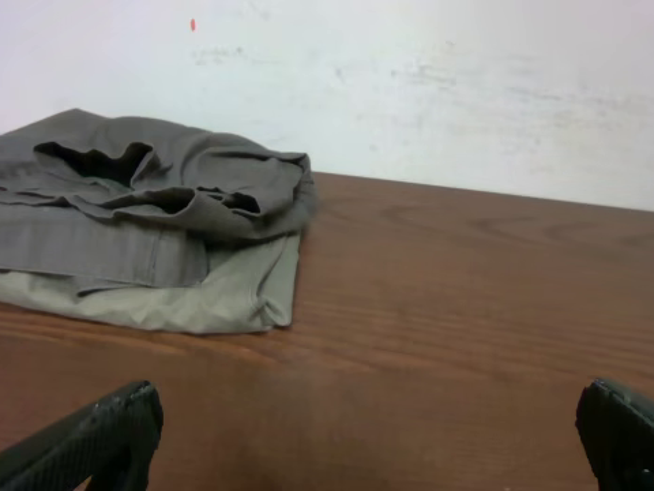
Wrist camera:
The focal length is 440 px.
### Report the point-to-point distance between the white wall @ (478, 82) and point (209, 233).
39.1 cm.

### Estimate the real-world distance between point (575, 89) and point (81, 461).
62.7 cm.

### Along the viewing direction, how far away is the white wall @ (478, 82)?
54.2 cm.

### From where this photo was taken, how far away is point (81, 461)?
7.5 cm.

### Which one is less deep in the scene, point (575, 89) or point (329, 257)?
Point (329, 257).

### How far away does point (563, 272) sit from the point where this was shot?
44.8 cm.

